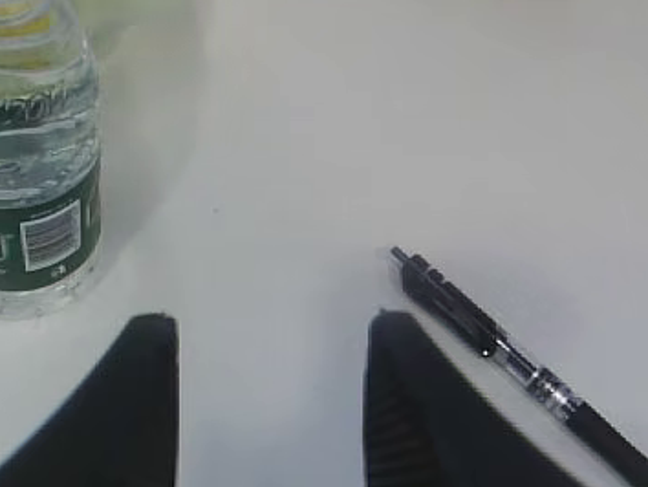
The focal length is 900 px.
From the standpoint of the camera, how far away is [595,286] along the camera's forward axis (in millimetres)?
407

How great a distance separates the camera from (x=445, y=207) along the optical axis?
41.6 cm

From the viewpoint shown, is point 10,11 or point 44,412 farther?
point 44,412

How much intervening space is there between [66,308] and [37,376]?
0.03 metres

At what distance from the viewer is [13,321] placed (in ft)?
1.14

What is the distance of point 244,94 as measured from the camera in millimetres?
431

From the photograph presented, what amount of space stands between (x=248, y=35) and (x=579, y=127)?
17.3cm

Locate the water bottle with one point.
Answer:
(6,125)

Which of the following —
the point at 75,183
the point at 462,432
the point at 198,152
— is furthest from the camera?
the point at 198,152

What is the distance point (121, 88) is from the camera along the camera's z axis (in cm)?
41.8

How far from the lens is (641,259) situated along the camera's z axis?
0.42 meters

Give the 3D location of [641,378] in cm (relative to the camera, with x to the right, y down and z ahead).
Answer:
(12.8, 5.3, 38.7)

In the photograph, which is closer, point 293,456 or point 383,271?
point 293,456

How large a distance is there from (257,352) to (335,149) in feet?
0.37

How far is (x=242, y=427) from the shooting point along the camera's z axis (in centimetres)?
34.2

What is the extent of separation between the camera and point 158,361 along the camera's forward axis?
0.337 feet

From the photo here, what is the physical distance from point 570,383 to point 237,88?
198 millimetres

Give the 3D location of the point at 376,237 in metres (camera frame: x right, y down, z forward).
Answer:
(0.023, -0.003, 0.399)
